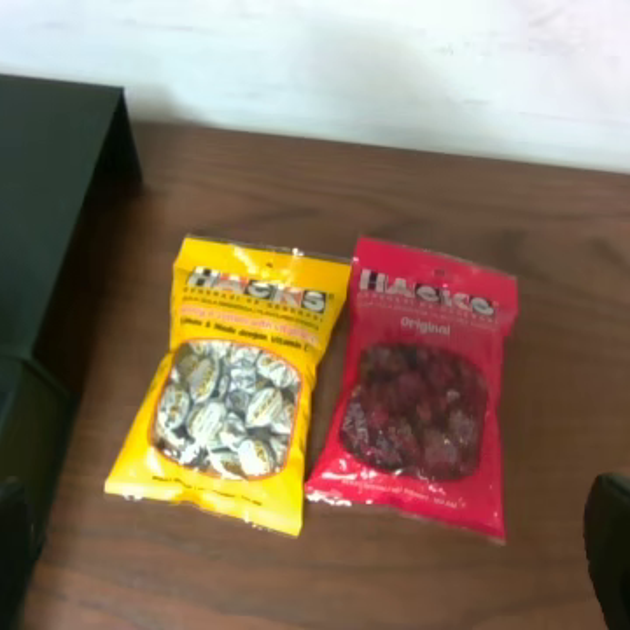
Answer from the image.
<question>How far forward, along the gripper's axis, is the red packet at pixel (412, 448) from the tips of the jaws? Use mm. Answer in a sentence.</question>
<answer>In the gripper's forward direction, the gap from the tips to the red packet at pixel (412, 448) measures 190 mm.</answer>
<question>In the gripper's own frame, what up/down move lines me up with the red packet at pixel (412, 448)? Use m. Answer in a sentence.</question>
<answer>In the tool frame, the vertical correction needed to align with the red packet at pixel (412, 448) is 0.133 m down.</answer>
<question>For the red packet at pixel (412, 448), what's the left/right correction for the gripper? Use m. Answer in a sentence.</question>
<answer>To be in line with the red packet at pixel (412, 448), the fingertips should slide 0.063 m right.</answer>
